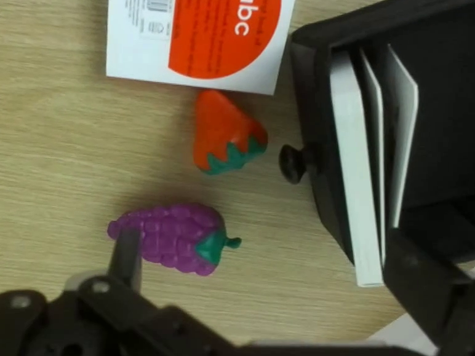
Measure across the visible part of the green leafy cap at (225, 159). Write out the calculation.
Actual size ≈ 3.5 cm
Endpoints: (204, 172), (258, 142)
Size in the image = sqrt((258 - 204)^2 + (172 - 142)^2) = 62 px
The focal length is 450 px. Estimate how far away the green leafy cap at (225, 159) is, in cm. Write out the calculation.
Depth = focal length * actual size / size in the image = 450 * 3.5 / 62 = 25.4 cm
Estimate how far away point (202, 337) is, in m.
0.089
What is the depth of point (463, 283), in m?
0.123
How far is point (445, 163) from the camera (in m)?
0.296
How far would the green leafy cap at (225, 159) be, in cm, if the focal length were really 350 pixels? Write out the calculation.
Depth = focal length * actual size / size in the image = 350 * 3.5 / 62 = 19.8 cm
